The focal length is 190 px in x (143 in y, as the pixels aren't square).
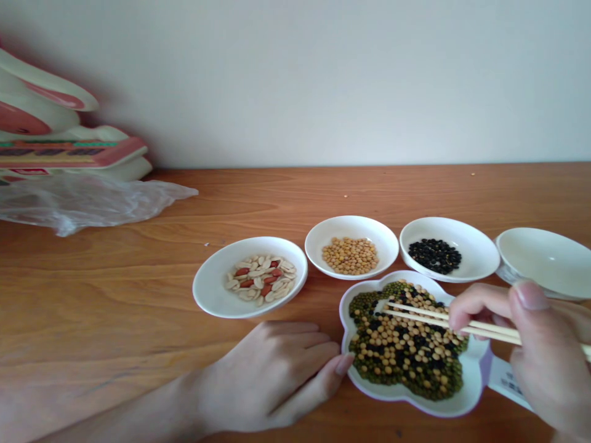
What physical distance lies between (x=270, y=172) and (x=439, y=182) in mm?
393

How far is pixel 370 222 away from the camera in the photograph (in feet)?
0.827

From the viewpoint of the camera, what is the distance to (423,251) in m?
0.244

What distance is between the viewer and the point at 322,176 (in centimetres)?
44.2

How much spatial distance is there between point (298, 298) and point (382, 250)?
14.0cm

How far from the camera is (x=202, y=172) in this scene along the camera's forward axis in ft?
1.707

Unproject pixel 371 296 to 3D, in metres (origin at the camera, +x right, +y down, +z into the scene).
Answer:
(0.093, 0.123, 0.219)

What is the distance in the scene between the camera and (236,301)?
247mm

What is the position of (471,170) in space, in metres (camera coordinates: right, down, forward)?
(0.433, -0.172, 0.388)

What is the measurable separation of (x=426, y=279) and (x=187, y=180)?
535mm

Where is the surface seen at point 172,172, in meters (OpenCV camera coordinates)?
(-0.283, -0.157, 0.547)

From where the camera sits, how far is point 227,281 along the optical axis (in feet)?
0.864

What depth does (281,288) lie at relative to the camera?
9.80 inches

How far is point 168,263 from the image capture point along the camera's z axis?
0.331m

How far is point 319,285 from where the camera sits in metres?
0.257
